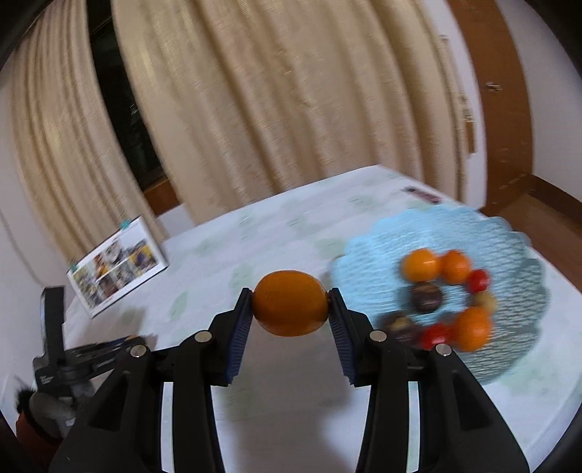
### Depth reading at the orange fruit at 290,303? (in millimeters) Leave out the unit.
106

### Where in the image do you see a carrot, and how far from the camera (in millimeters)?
Not in frame.

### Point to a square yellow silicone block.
Not visible.

